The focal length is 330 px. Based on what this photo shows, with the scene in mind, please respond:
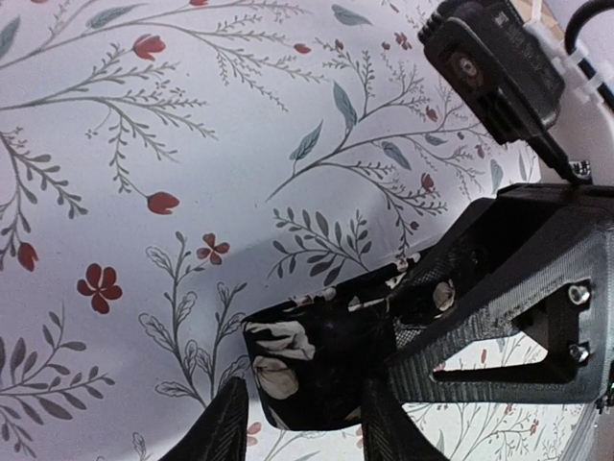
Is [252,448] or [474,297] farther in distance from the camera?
[252,448]

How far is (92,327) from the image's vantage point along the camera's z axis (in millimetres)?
96

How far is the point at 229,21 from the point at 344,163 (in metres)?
0.096

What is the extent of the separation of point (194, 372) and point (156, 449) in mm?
37

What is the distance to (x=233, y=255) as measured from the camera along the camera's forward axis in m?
0.125

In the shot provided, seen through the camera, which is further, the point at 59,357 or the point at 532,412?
the point at 532,412

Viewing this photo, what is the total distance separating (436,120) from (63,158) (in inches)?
8.31

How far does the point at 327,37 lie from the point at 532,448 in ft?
1.261

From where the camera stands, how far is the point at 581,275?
0.067 meters

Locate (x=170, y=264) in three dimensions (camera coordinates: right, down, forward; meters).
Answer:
(-0.049, 0.014, 0.114)

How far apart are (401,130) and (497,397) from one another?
5.87 inches

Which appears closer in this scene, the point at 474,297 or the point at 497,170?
the point at 474,297

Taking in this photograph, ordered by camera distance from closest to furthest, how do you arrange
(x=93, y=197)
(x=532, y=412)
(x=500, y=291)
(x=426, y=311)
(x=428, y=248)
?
(x=500, y=291) → (x=93, y=197) → (x=426, y=311) → (x=428, y=248) → (x=532, y=412)

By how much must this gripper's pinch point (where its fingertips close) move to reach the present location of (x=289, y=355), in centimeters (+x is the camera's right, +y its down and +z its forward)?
(-0.5, -1.2, 0.3)

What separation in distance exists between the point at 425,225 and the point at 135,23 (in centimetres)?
18.5

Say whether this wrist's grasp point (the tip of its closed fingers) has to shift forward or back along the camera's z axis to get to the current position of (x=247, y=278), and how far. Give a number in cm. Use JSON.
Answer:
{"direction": "forward", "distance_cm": 3.3}

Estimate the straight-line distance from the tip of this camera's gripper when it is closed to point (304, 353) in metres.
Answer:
0.013

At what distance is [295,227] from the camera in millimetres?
140

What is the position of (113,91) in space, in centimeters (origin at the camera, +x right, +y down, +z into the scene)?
(-7.9, -5.6, 11.2)

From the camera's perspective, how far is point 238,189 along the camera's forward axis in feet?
0.429

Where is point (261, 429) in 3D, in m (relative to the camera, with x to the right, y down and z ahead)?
(-0.018, 0.084, 0.116)

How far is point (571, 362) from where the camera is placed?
0.253ft

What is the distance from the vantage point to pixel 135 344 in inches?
4.03

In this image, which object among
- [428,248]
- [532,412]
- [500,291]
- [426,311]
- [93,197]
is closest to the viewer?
[500,291]

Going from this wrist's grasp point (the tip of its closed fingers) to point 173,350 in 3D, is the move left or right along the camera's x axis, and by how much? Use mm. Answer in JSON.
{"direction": "left", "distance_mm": 49}

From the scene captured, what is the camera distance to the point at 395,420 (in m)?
0.067

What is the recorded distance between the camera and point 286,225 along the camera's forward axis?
138mm
